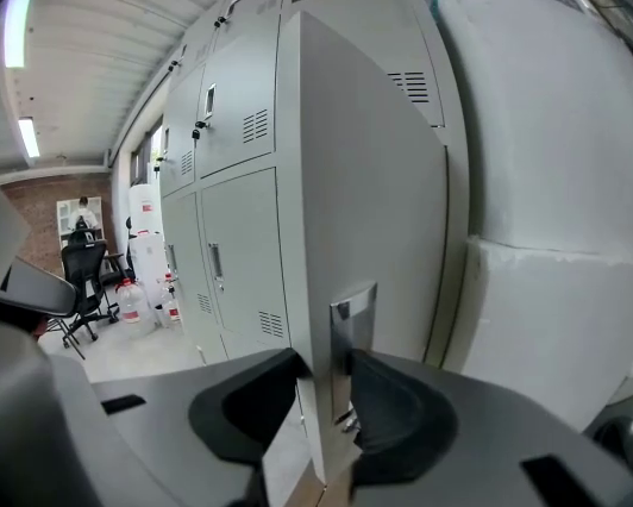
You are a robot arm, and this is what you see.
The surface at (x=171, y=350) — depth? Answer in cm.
I'd estimate 113.5 centimetres.
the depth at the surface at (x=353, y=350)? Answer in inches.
Depth: 3.7 inches.
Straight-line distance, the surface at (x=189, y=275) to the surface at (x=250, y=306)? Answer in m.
About 0.296 metres.
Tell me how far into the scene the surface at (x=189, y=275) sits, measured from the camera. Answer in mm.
544 millimetres from the camera.
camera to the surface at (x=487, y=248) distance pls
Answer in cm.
17.4 centimetres, roughly.
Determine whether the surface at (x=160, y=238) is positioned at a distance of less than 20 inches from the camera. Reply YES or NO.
NO.
